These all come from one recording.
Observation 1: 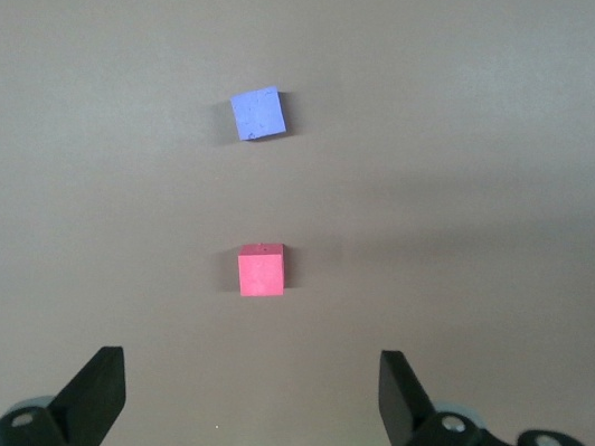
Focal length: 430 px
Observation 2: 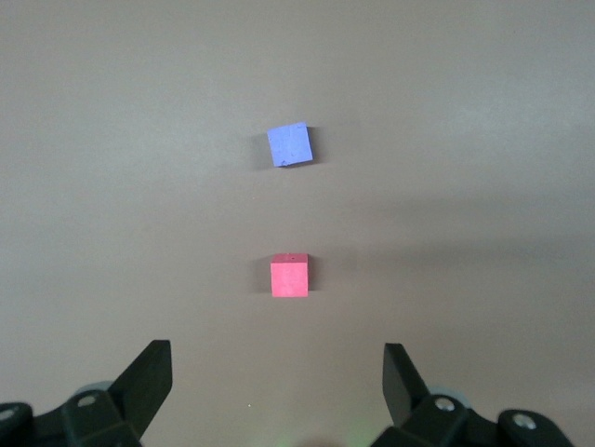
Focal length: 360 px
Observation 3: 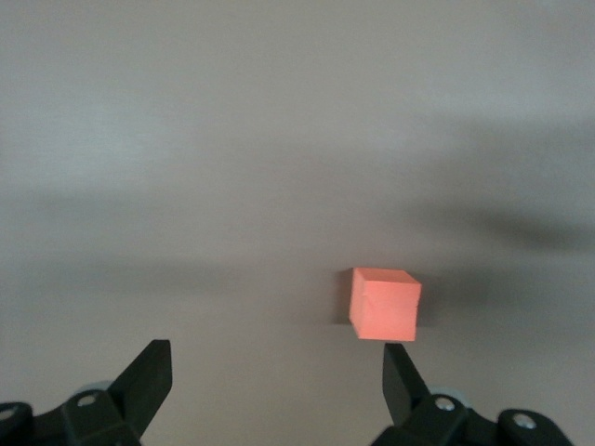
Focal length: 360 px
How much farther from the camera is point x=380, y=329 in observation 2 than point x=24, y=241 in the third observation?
26.0 cm
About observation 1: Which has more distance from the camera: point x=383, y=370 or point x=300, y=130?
point x=300, y=130
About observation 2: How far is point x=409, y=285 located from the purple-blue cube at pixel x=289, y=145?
33.0 cm
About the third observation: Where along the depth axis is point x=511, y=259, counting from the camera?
42.5 cm
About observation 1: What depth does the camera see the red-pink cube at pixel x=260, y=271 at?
59.9 cm
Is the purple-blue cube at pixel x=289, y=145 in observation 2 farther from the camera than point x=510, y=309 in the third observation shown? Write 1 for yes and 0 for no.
1
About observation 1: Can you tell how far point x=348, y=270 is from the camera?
66.0 cm
